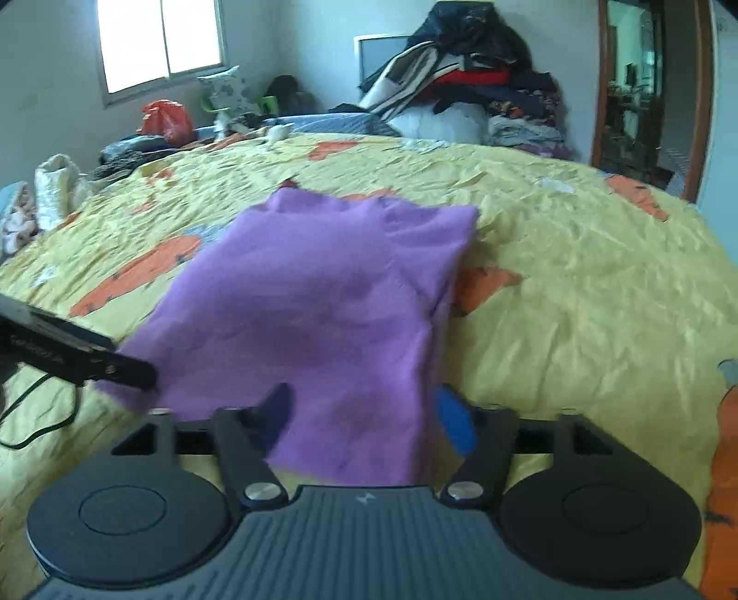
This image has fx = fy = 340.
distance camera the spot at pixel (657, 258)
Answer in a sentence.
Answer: The z-distance from the camera to the spot at pixel (657, 258) is 27.1 cm.
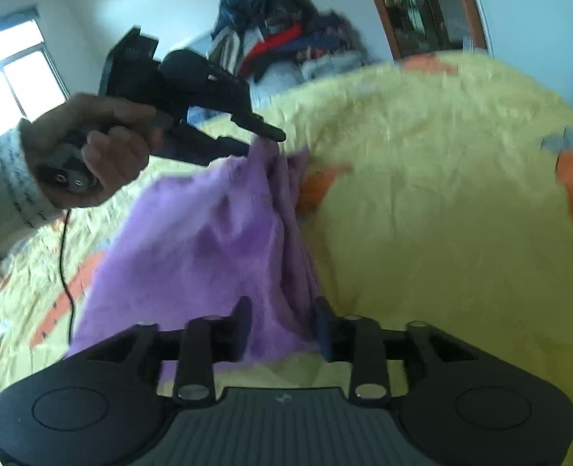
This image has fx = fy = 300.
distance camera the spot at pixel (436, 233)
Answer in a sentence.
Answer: The z-distance from the camera to the spot at pixel (436, 233) is 18.2 cm.
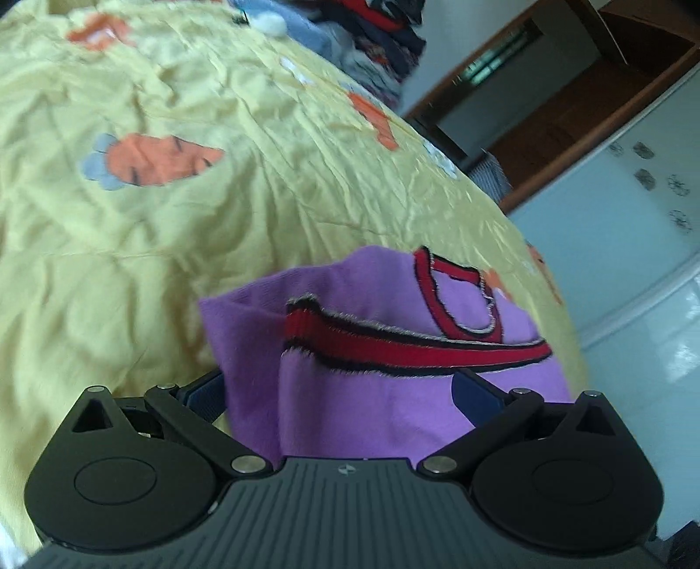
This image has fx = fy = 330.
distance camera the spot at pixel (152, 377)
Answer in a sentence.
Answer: The z-distance from the camera to the spot at pixel (152, 377) is 11.5 cm.
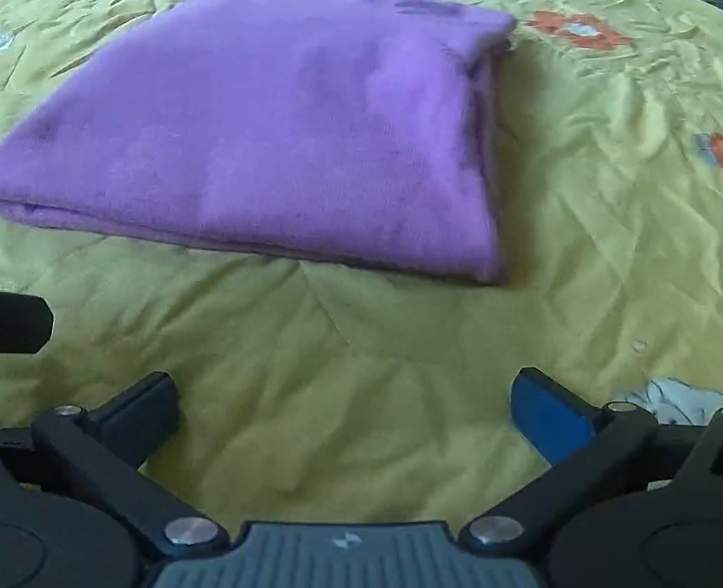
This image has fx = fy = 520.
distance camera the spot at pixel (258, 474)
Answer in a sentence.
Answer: The z-distance from the camera to the spot at pixel (258, 474) is 13.1 cm.
